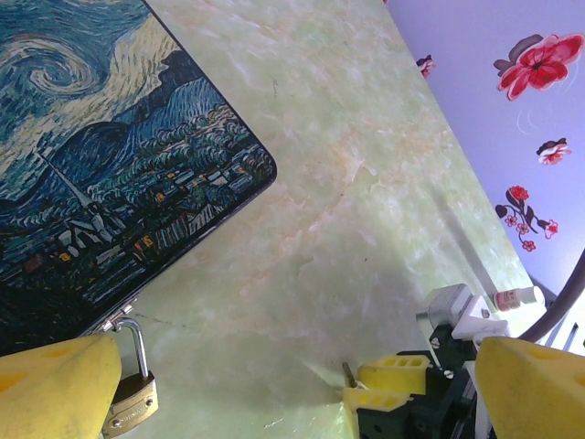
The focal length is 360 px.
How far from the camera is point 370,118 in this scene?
471 mm

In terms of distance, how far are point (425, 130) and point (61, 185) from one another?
0.517m

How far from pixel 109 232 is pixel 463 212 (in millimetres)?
495

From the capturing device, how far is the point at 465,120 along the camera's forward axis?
0.651m

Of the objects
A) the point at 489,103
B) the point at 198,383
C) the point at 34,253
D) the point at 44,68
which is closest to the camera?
the point at 34,253

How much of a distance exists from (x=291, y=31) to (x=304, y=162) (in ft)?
0.620

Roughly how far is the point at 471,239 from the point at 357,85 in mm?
267

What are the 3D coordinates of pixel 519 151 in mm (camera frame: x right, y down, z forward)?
(385, -115, 603)

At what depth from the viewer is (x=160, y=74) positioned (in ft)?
0.642

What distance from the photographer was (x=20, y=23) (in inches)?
6.39

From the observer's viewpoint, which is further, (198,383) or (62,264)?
(198,383)

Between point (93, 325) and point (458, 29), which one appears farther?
point (458, 29)

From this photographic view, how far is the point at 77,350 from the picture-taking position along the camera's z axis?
79mm

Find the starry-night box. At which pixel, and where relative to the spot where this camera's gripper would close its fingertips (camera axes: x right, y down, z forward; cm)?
(101,174), offset (-8.6, -5.0, 6.3)

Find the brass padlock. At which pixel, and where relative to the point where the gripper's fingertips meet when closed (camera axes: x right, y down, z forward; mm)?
(131,402), offset (-85, 66, 90)

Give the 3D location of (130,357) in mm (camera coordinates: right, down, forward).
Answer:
(-97, 83, 214)

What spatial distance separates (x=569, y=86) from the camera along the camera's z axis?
0.538 m

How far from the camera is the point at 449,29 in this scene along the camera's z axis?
63.7 centimetres

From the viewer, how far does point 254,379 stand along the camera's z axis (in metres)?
0.252
